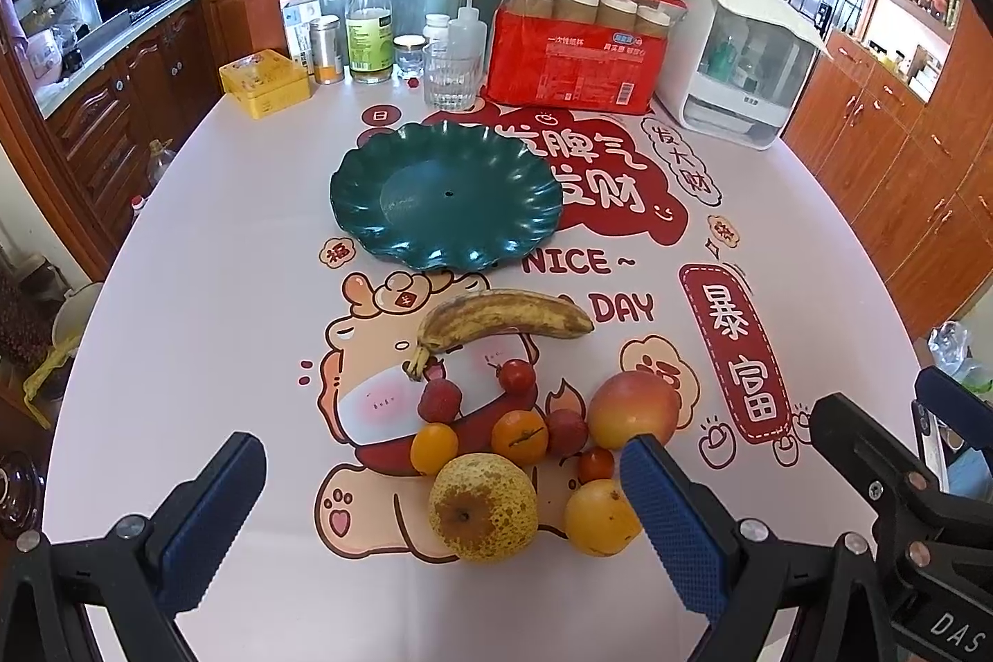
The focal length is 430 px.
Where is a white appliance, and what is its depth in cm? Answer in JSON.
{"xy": [742, 52], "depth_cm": 45.7}
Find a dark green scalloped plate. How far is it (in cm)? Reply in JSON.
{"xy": [453, 196], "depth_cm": 44.1}
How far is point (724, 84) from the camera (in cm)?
49.3
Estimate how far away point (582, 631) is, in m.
0.22
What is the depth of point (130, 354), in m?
0.33
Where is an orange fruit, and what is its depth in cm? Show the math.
Pixel: (519, 436)
Edges: (491, 437), (548, 437)
Apparent span = 548 - 491 = 57 px
True span ≈ 3.9 cm
Distance = focal length · true span / apparent span = 430 · 3.9 / 57 = 29.4 cm
